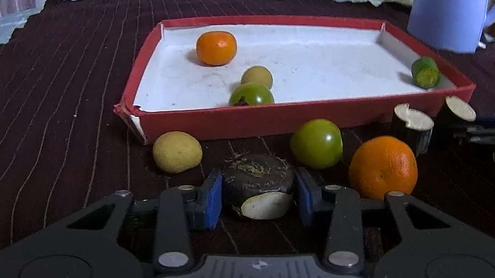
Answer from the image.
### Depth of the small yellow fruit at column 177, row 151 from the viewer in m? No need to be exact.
Around 0.17 m.

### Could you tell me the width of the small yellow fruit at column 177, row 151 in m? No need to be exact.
Close to 0.03 m.

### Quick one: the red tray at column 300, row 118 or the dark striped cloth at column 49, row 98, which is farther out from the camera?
I think the dark striped cloth.

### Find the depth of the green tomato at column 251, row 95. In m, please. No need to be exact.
It's roughly 0.21 m from the lens.

